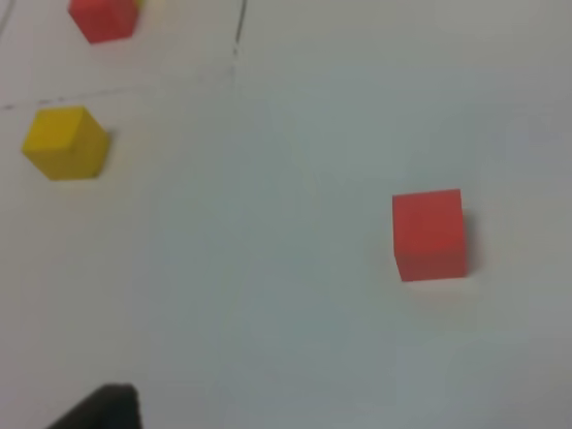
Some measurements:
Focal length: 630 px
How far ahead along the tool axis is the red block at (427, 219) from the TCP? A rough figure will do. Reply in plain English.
Something like 9 inches.

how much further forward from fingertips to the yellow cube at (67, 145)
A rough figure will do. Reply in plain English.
It's 13 inches.

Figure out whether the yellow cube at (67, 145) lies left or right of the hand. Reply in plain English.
Looks like left.

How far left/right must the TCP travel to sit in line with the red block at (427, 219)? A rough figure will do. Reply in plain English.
Looks like 2 inches to the right.

